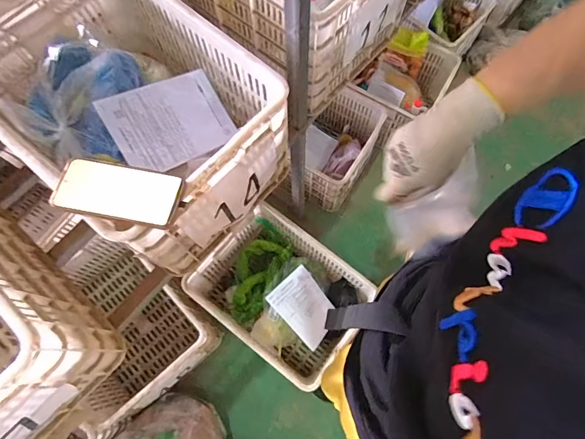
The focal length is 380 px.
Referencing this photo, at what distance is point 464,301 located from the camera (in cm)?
20.3

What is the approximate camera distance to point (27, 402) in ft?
1.74

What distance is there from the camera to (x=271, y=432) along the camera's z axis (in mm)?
1214

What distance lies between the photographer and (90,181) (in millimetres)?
520

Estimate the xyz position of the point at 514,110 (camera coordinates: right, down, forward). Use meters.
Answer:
(0.211, -0.104, 0.340)

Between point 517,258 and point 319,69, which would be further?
point 319,69

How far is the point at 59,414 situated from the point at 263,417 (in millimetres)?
718

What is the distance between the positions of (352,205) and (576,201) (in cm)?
122.5

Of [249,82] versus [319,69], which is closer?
[249,82]

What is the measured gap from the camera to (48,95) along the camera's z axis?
691 millimetres

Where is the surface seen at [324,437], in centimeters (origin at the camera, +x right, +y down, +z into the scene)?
(10.3, 68.4, 117.8)

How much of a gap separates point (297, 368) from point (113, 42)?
3.349ft

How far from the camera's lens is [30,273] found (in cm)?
64.7

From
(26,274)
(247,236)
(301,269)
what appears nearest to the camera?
(26,274)

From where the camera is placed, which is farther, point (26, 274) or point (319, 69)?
point (319, 69)

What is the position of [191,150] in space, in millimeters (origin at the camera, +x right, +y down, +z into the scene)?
(-188, -130, 725)

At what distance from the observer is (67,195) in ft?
1.67

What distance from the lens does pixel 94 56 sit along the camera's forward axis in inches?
27.45

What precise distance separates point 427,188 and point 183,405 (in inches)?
40.84

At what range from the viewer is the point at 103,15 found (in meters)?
0.79

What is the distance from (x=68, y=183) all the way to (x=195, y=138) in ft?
0.86

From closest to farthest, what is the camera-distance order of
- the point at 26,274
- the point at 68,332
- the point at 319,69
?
the point at 68,332, the point at 26,274, the point at 319,69

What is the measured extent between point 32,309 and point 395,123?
1.15m
